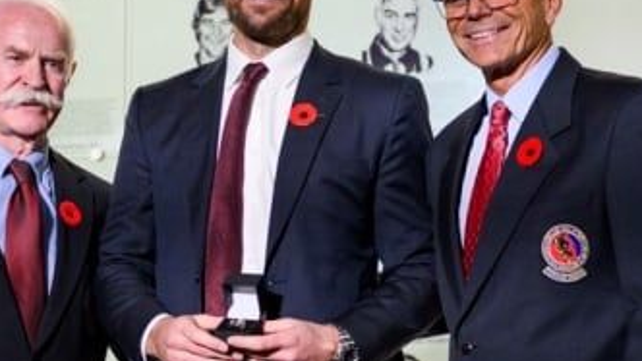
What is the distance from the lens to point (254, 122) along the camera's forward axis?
2.60 meters

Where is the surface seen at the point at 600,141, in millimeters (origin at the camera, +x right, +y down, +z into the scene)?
(484, -67, 2373)

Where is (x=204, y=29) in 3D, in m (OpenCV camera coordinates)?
(-0.40, -0.52, 4.68)

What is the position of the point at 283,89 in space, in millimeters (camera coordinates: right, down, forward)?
(-73, -176, 2641)

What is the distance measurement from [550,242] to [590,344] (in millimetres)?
187

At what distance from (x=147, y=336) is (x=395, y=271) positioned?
18.8 inches

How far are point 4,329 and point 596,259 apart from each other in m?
1.11

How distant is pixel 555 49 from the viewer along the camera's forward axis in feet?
8.51

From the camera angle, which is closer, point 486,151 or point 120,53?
point 486,151

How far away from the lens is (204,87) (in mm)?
2703

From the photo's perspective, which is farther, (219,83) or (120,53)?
(120,53)

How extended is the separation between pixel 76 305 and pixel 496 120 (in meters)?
0.89

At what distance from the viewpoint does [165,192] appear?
2610 millimetres

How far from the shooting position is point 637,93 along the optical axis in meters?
2.38

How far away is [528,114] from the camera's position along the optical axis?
8.13 feet

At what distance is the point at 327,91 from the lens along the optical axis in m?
2.61

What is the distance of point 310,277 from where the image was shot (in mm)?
2467

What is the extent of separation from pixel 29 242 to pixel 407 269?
75cm

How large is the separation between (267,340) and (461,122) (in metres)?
0.64

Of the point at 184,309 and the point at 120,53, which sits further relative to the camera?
the point at 120,53

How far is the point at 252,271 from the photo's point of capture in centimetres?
250
